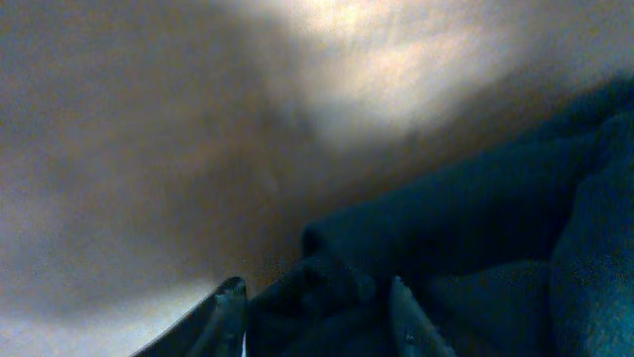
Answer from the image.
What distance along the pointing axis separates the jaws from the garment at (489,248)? 2.4 cm
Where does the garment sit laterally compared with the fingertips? 6.4 cm right
